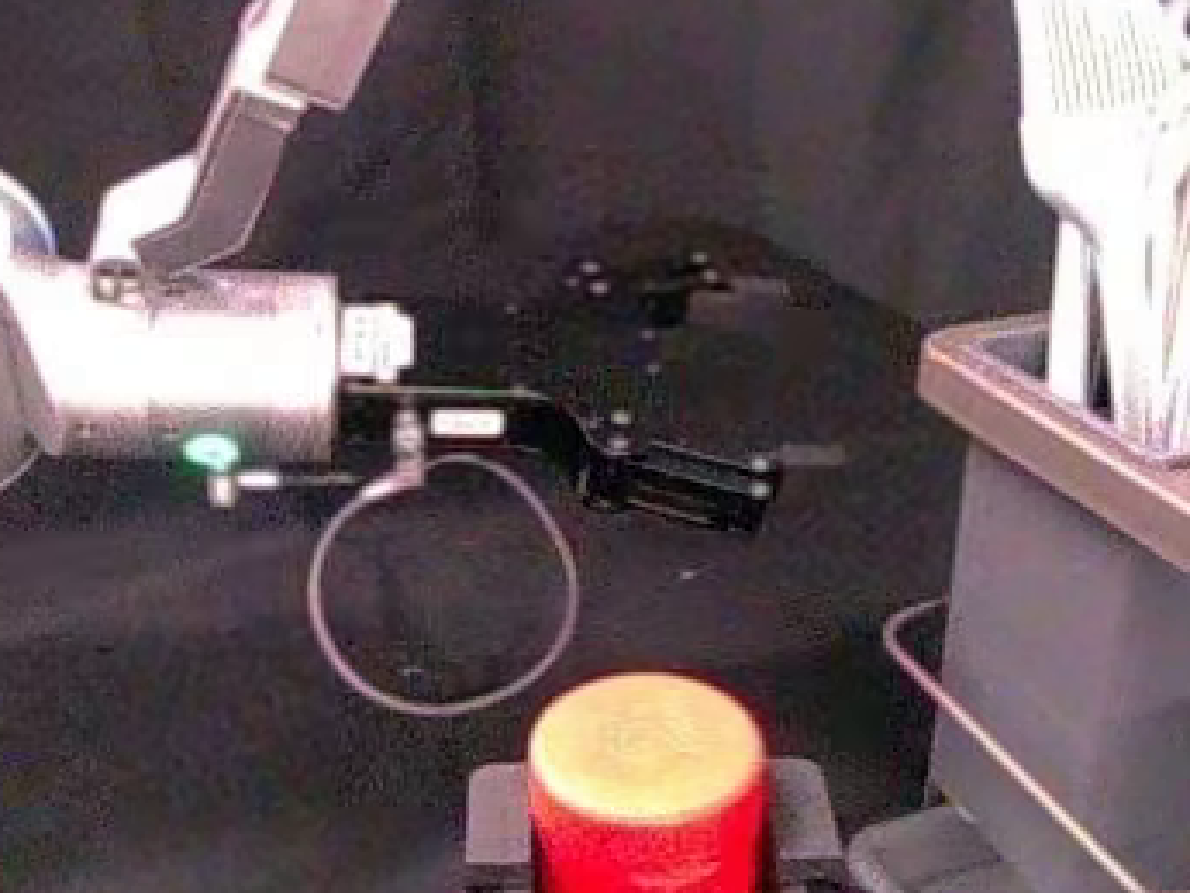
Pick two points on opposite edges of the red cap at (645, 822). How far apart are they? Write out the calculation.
True span ≈ 2.3 cm
Edges: (532, 822), (767, 822)
Span in the image = 767 - 532 = 235 px
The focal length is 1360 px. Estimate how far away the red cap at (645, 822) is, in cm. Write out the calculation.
Depth = focal length · true span / span in the image = 1360 · 2.3 / 235 = 13.3 cm
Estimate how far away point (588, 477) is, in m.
0.393
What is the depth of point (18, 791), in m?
0.407
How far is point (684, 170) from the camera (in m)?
0.885
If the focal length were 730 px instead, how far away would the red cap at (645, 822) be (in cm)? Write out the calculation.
Depth = focal length · true span / span in the image = 730 · 2.3 / 235 = 7.1 cm
